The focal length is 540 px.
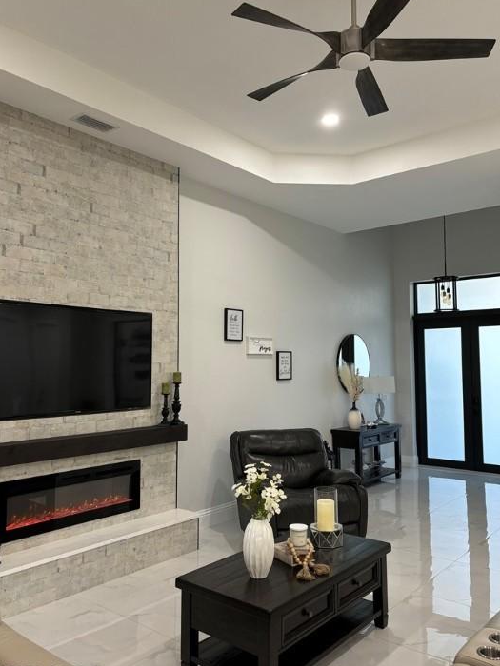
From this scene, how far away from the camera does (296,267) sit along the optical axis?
6.42m

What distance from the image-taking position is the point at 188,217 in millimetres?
5099

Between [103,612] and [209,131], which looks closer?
[103,612]

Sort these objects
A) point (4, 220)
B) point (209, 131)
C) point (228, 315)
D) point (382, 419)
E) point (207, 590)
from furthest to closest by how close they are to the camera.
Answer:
point (382, 419) > point (228, 315) > point (209, 131) > point (4, 220) > point (207, 590)

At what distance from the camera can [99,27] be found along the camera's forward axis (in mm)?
3246

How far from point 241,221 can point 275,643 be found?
4196mm

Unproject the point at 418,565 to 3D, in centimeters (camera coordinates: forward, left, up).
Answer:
(405, -126, -174)

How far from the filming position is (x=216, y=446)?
525 cm

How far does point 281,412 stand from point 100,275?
2.74 meters

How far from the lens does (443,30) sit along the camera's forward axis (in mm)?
3277

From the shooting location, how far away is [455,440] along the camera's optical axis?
775 centimetres

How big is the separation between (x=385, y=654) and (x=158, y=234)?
349 cm

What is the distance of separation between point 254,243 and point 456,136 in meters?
2.24

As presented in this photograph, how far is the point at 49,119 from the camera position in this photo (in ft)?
12.8

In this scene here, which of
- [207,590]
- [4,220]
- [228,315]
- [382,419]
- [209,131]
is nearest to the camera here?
[207,590]

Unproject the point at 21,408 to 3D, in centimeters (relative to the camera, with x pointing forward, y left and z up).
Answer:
(368, 155, -51)

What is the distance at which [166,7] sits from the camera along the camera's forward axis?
3.06m

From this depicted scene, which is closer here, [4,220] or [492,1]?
[492,1]

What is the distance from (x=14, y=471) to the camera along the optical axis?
12.0 ft

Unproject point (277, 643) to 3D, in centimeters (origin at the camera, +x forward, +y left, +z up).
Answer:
(235, -12, -134)

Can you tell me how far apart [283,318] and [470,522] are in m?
2.81

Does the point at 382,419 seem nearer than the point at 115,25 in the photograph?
No

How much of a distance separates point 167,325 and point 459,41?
3127 millimetres
